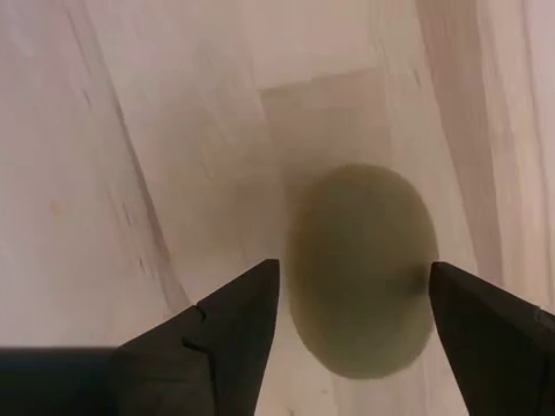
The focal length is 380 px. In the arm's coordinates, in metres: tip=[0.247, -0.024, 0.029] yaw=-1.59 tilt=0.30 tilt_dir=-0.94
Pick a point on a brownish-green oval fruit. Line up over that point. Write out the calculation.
Brownish-green oval fruit: at (361, 238)
Spot straight below the gripper: (327, 239)
Offset right in the picture ~ 0.014 m
Offset up in the picture ~ -0.001 m
Picture right, in the arm's axes = (cos(yaw), sin(yaw)) = (cos(-1.59), sin(-1.59)) = (-0.019, -1.000)
Picture up, in the arm's axes = (-sin(yaw), cos(yaw)) = (1.000, -0.019)
Move = offset right * picture right + offset up * picture up = 0.014 * (-0.019, -1.000) + (-0.001) * (1.000, -0.019) = (-0.001, -0.014) m
Target = tip + move = (0.247, -0.024) + (-0.001, -0.014) = (0.246, -0.038) m
Distance to move = sqrt((-0.001)**2 + (-0.014)**2) = 0.014 m
Lined up to begin with (within 0.02 m)? 0.014 < 0.02, so yes
